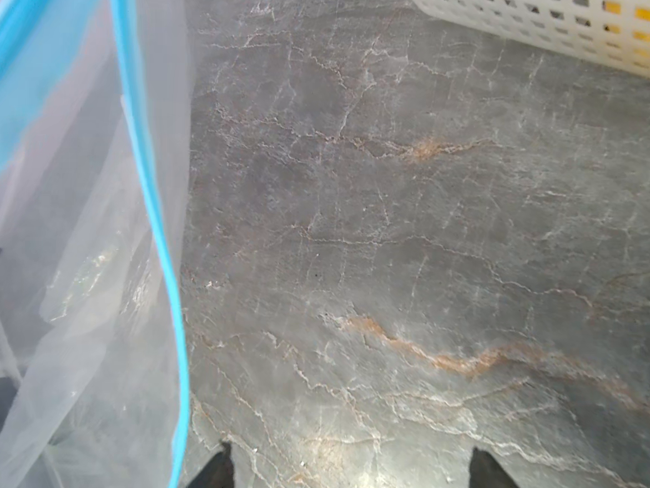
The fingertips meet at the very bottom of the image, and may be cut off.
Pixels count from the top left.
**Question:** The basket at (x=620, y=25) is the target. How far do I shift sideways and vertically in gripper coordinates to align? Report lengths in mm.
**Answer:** right by 101mm, up by 97mm

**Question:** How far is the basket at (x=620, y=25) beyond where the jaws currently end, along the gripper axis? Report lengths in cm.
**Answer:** approx. 9.6cm

